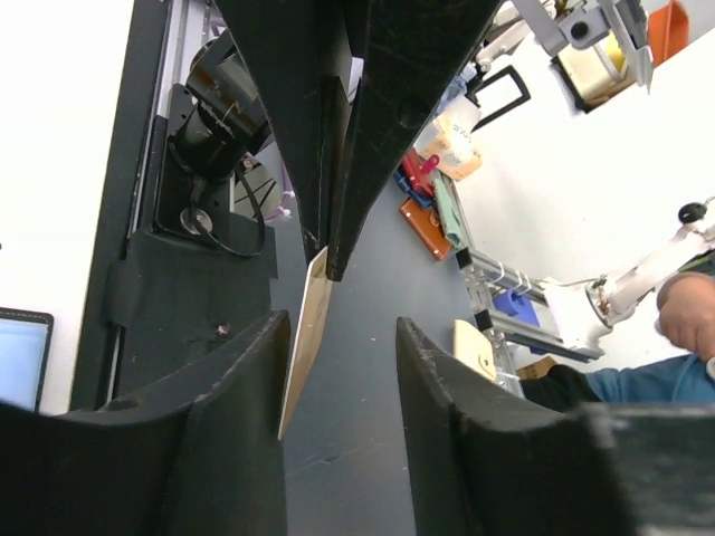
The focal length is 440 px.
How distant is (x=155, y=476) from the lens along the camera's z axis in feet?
0.19

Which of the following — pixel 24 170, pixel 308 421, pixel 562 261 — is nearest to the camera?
pixel 24 170

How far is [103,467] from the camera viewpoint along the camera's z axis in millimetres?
50

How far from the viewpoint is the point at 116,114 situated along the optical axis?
412 mm

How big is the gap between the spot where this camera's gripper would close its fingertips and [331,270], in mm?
20

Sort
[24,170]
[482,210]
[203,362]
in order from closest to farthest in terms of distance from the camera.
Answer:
[203,362] < [24,170] < [482,210]

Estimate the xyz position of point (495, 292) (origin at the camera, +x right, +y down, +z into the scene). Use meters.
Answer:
(0.259, 0.035, 0.811)

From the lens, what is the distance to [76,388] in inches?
11.27

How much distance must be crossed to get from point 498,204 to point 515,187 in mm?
132

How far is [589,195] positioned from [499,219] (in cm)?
46.6

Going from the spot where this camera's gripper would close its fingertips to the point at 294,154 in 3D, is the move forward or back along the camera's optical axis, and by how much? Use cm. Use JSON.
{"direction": "back", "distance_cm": 3.0}

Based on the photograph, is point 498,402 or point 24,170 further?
point 24,170

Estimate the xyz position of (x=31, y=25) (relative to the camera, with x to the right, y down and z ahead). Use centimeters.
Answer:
(-29.1, -22.3, 39.1)

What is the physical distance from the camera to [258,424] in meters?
0.12

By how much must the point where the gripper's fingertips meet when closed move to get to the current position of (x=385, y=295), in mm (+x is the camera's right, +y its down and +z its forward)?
(45, 11, 417)

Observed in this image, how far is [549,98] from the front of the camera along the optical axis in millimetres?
2445

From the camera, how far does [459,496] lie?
2.52 inches

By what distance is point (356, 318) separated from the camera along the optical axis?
1.662 ft

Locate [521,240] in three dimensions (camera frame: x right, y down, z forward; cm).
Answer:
(90.8, -17.8, 239.7)

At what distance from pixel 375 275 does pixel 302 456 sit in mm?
260

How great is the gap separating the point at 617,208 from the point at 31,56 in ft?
7.76

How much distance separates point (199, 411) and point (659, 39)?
9.496ft

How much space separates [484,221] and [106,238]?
2.41 m

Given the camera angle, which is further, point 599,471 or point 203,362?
point 203,362

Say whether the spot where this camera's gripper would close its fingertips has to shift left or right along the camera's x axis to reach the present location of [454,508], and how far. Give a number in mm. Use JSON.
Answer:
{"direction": "right", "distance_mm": 21}

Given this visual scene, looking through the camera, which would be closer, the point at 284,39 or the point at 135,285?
the point at 284,39

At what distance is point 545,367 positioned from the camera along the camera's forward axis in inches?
36.21
